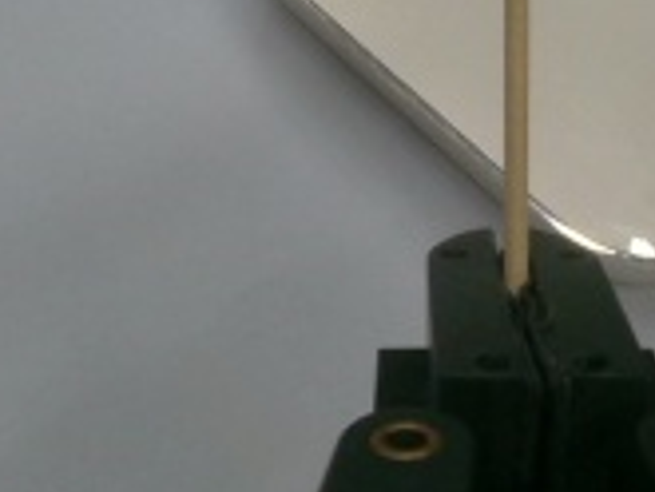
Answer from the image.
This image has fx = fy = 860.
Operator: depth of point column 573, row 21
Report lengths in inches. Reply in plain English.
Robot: The distance from the camera to point column 573, row 21 is 8.6in.
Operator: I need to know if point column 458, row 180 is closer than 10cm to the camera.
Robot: No
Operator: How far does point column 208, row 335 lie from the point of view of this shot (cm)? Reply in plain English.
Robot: The z-distance from the camera to point column 208, row 335 is 17.2cm.
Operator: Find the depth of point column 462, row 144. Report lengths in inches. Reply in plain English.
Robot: Seen from the camera, point column 462, row 144 lies at a depth of 6.9in.
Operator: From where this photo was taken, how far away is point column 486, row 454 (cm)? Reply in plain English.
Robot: The estimated depth of point column 486, row 454 from the camera is 7.7cm.
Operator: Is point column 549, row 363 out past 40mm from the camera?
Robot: Yes
